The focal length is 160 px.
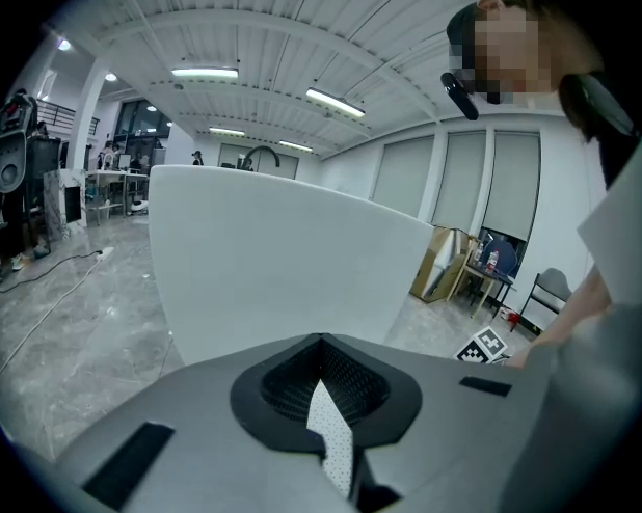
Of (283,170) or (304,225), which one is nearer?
(304,225)

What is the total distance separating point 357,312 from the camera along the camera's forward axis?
0.423m

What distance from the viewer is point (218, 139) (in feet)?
14.788

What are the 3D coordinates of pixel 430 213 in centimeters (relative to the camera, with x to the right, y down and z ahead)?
(202.1, -79.8, 250.6)

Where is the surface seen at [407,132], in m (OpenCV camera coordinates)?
(1.953, -2.800, 2.724)

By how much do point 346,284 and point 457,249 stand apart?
47.94 inches

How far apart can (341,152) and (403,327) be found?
5866 millimetres

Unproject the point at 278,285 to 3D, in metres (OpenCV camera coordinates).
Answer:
(-0.081, 0.055, 0.292)

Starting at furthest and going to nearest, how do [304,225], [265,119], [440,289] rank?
[265,119]
[440,289]
[304,225]

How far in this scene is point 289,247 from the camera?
0.892ft

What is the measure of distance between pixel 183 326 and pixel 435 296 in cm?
163.4

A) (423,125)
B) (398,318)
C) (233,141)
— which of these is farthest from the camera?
(233,141)

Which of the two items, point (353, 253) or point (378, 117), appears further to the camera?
point (378, 117)

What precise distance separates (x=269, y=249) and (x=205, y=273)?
0.119 metres

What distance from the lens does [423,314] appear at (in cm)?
102.0

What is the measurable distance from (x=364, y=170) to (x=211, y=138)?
577.5 cm

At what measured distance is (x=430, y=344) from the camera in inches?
28.64

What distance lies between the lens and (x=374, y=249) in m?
0.354

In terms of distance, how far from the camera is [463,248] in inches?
43.02

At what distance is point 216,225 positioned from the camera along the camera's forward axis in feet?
0.696

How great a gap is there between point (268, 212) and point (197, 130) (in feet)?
24.755

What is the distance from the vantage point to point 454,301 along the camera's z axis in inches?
52.02

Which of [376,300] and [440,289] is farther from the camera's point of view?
[440,289]
